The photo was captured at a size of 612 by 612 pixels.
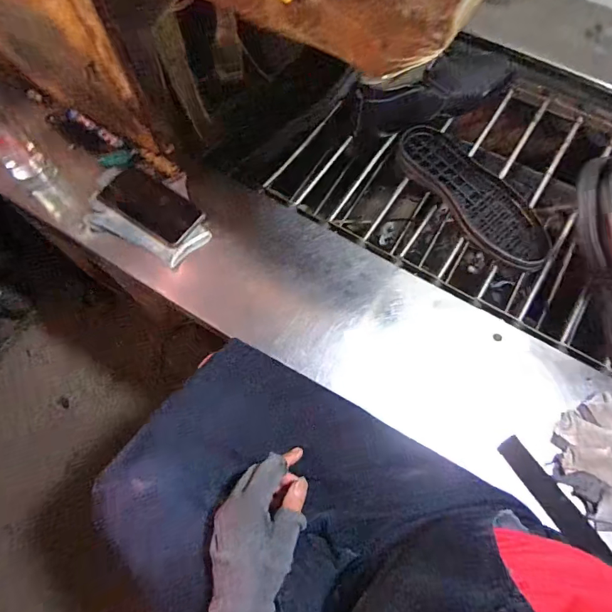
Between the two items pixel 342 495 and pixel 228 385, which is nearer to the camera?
pixel 342 495

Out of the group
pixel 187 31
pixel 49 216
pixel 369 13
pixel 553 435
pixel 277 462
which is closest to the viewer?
pixel 369 13

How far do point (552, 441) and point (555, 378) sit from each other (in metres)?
0.082

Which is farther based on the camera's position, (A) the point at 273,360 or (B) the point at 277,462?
(A) the point at 273,360

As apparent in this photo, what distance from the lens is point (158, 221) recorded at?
0.637 m

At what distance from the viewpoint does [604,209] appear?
1.815ft

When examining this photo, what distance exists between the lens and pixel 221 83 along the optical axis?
2.147ft

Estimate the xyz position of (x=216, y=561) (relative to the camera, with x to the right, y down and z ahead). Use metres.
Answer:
(-0.089, 0.255, 0.420)

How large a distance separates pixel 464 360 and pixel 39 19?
726 mm

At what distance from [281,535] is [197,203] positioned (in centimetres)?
47.5

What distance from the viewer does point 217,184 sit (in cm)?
66.6

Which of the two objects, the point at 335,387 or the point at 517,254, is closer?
the point at 335,387

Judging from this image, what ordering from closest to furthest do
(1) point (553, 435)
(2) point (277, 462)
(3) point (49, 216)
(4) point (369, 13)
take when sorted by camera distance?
(4) point (369, 13) → (2) point (277, 462) → (1) point (553, 435) → (3) point (49, 216)

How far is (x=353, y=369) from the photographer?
564 millimetres

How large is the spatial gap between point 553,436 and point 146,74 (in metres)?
0.706

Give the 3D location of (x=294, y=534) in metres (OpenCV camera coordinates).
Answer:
(-0.012, 0.235, 0.432)

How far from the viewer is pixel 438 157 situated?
702 mm

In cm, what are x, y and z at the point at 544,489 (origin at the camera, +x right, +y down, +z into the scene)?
(28.5, 21.9, 50.1)

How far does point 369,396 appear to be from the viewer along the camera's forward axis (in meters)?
0.555

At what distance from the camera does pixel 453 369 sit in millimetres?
570

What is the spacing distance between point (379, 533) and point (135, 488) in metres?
0.281

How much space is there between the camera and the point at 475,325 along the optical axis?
0.585m

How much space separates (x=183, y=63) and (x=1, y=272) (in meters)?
0.796
